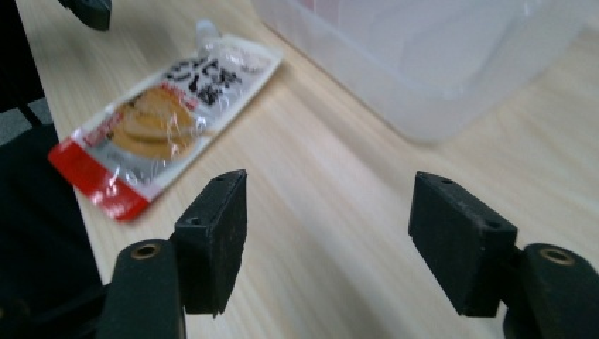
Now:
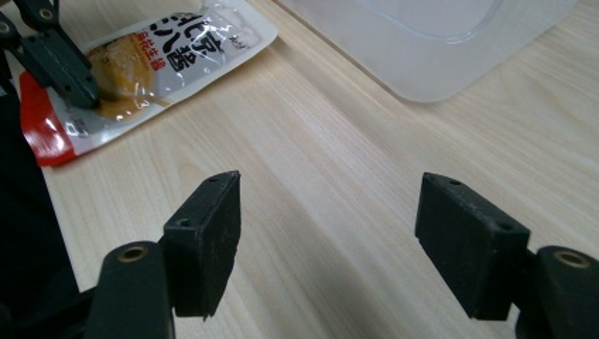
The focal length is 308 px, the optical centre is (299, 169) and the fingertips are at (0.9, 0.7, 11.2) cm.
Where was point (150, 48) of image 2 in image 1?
[178, 92]
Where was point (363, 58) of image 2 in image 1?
[369, 100]
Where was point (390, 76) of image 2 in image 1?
[394, 117]
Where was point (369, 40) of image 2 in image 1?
[374, 86]
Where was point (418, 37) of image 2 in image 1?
[418, 89]
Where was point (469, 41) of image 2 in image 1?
[463, 96]
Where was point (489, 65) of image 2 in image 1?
[486, 107]
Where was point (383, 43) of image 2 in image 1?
[387, 90]
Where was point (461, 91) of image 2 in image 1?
[460, 129]
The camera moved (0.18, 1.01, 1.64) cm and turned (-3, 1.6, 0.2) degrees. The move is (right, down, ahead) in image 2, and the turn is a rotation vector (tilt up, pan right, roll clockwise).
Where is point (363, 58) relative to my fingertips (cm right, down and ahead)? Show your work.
In image 1: (369, 100)
Lens distortion: small
Corrected for the turn = (369, 100) rotated by (3, -1.6, -0.2) degrees = (361, 83)
Parallax in y = 83 - 58 = 25 px
Pixels from centre = 83 - 169 = -86 px
Depth = (focal length * move down - pixels from centre * move ahead) / parallax = (308 * 1.01 - (-86) * 1.64) / 25 = (311.08 - (-141.04)) / 25 = 452.12 / 25 = 18.1 cm
Right of the camera = (x - centre x) * depth / focal length = (363 - 299) * 18.1 / 308 = 3.8 cm
Down from the camera = (y - centre y) * depth / focal length = (58 - 169) * 18.1 / 308 = -6.5 cm
Offset = (right, down, depth) - fingertips = (3.8, -6.5, 18.1) - (0.9, 0.7, 11.2) = (2.9, -7.2, 6.9) cm
If I closed now, would that point be between the fingertips? no
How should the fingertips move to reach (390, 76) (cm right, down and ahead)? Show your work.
In image 1: (394, 117)
Lens distortion: small
Corrected for the turn = (394, 117) rotated by (3, -1.6, -0.2) degrees = (385, 100)
Parallax in y = 100 - 76 = 24 px
Pixels from centre = 100 - 169 = -69 px
Depth = (focal length * move down - pixels from centre * move ahead) / parallax = (308 * 1.01 - (-69) * 1.64) / 24 = (311.08 - (-113.16)) / 24 = 424.24 / 24 = 17.7 cm
Right of the camera = (x - centre x) * depth / focal length = (390 - 299) * 17.7 / 308 = 5.2 cm
Down from the camera = (y - centre y) * depth / focal length = (76 - 169) * 17.7 / 308 = -5.3 cm
Offset = (right, down, depth) - fingertips = (5.2, -5.3, 17.7) - (0.9, 0.7, 11.2) = (4.3, -6.0, 6.5) cm
If I closed now, would that point be between the fingertips? no
